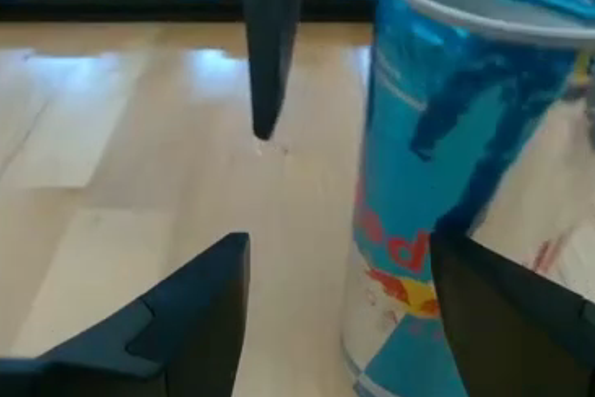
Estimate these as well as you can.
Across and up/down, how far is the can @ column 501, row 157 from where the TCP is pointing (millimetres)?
30 mm right, 21 mm up
